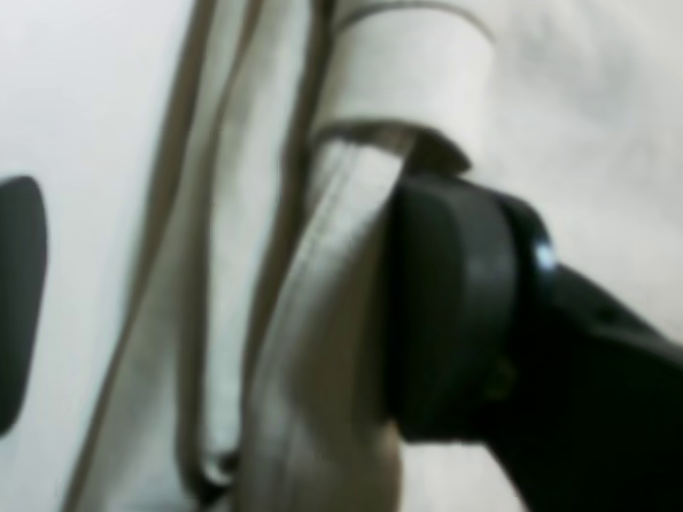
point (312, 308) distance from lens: 9.9 cm
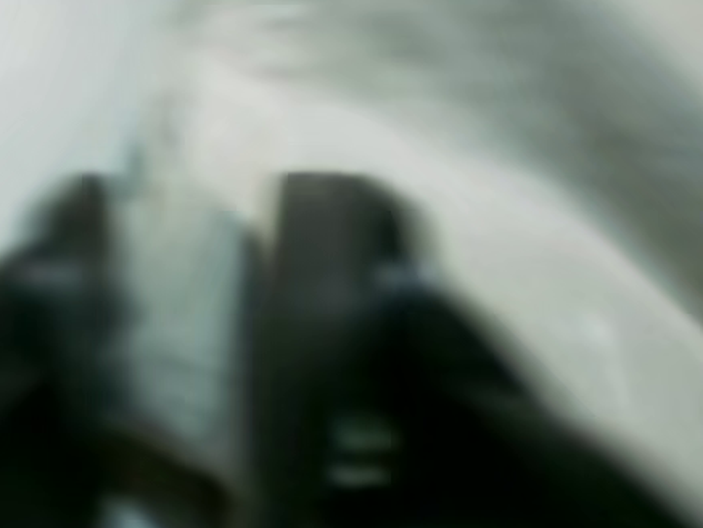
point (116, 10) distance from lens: 14.3 cm
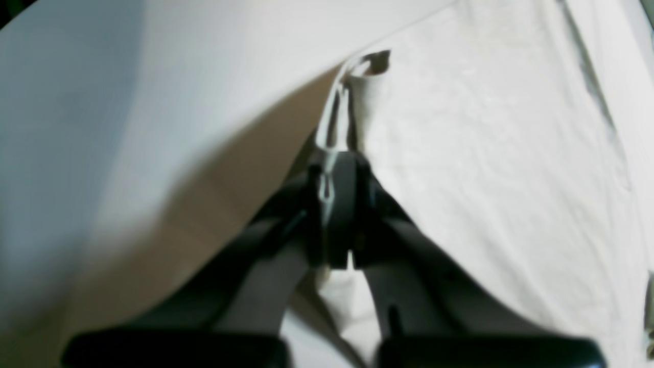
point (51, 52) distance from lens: 13.7 cm
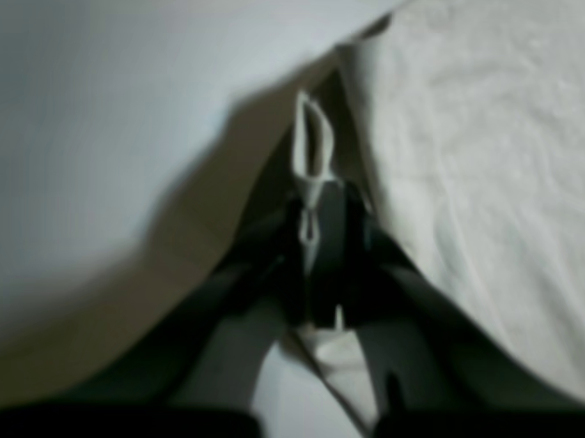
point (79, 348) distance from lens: 15.5 cm
